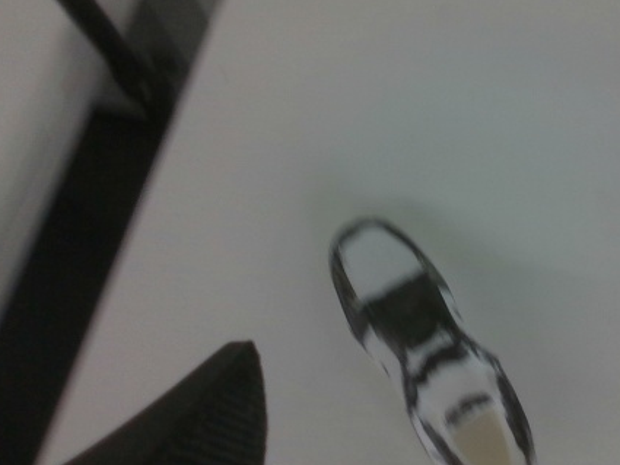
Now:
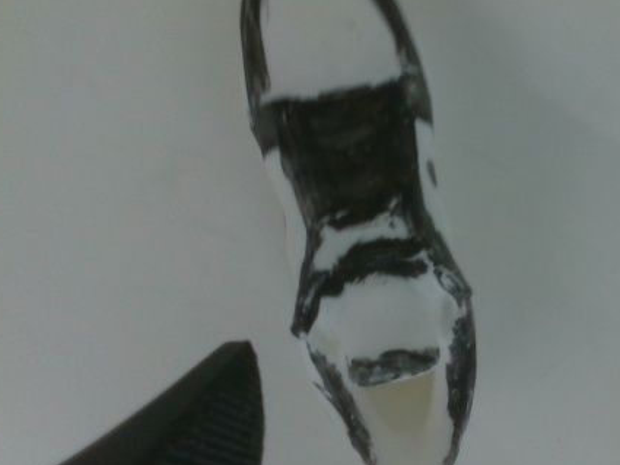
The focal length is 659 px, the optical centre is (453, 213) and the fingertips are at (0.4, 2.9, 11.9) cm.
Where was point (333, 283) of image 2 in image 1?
[420, 377]
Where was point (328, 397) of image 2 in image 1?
[438, 454]
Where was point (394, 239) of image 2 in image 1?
[446, 341]
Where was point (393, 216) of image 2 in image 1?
[440, 331]
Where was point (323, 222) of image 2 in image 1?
[405, 349]
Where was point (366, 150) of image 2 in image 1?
[417, 306]
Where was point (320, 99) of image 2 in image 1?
[387, 296]
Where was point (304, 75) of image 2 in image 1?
[374, 284]
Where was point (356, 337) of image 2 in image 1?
[443, 403]
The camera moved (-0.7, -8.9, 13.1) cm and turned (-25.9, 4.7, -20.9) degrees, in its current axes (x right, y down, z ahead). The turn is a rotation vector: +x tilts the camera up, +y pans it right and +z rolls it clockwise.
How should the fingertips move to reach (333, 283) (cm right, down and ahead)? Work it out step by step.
In image 1: (420, 377)
Lens distortion: small
Without the rotation = (420, 377) rotated by (25.9, -4.7, 20.9) degrees = (364, 47)
Parallax in y = 47 − 283 = -236 px
Pixels from centre = 47 − 213 = -166 px
Depth = (focal length × move down − pixels from centre × move ahead) ÷ parallax = (659 × (-8.9) − (-166) × 13.1) ÷ (-236) = (-5865.1 − (-2174.6)) ÷ (-236) = -3690.5 ÷ (-236) = 15.6 cm
Right of the camera = (x − centre x) × depth ÷ focal length = (333 − 453) × 15.6 ÷ 659 = -2.8 cm
Down from the camera = (y − centre y) × depth ÷ focal length = (283 − 213) × 15.6 ÷ 659 = 1.7 cm
From the fingertips = (right, down, depth) − fingertips = (-2.8, 1.7, 15.6) − (0.4, 2.9, 11.9) = (-3.2, -1.2, 3.7) cm
Between the fingers? no
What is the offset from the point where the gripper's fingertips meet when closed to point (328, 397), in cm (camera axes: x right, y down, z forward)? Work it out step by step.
In image 1: (438, 454)
Lens distortion: small
Without the rotation = (438, 454) rotated by (25.9, -4.7, 20.9) degrees = (358, 123)
Parallax in y = 123 − 397 = -274 px
Pixels from centre = 123 − 213 = -90 px
Depth = (focal length × move down − pixels from centre × move ahead) ÷ parallax = (659 × (-8.9) − (-90) × 13.1) ÷ (-274) = (-5865.1 − (-1179)) ÷ (-274) = -4686.1 ÷ (-274) = 17.1 cm
Right of the camera = (x − centre x) × depth ÷ focal length = (328 − 453) × 17.1 ÷ 659 = -3.2 cm
Down from the camera = (y − centre y) × depth ÷ focal length = (397 − 213) × 17.1 ÷ 659 = 4.8 cm
From the fingertips = (right, down, depth) − fingertips = (-3.2, 4.8, 17.1) − (0.4, 2.9, 11.9) = (-3.6, 1.9, 5.2) cm
Between the fingers? no
